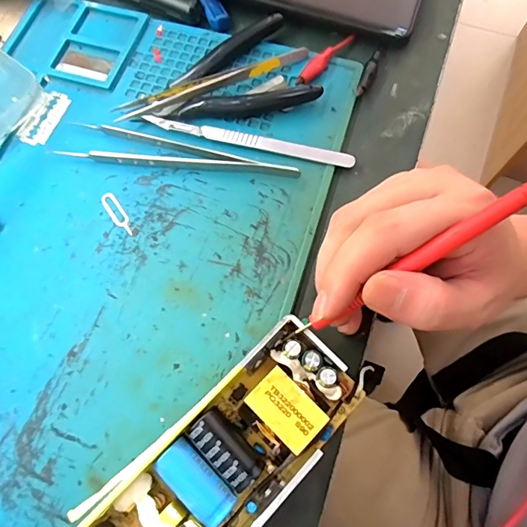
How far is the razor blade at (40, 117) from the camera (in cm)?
27.6
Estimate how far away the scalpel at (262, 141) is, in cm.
26.3
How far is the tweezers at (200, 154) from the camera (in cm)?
25.9
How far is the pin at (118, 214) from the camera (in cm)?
25.1
